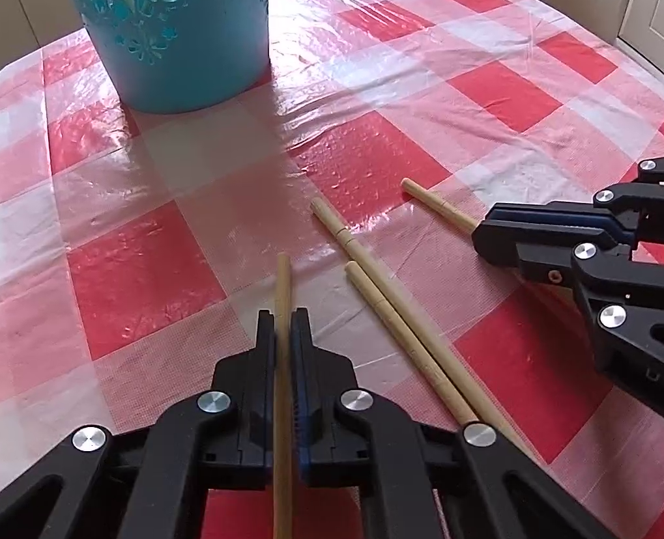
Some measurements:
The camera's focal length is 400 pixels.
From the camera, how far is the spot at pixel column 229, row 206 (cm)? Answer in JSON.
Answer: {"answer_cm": 16.5}
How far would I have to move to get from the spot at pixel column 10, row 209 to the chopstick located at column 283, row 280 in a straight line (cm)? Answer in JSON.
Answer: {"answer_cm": 15.4}
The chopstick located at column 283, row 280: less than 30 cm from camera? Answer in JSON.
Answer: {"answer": true}
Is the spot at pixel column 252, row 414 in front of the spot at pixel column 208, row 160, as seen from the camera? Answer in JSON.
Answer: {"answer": true}
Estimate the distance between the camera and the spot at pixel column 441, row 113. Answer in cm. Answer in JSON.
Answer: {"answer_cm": 19.8}
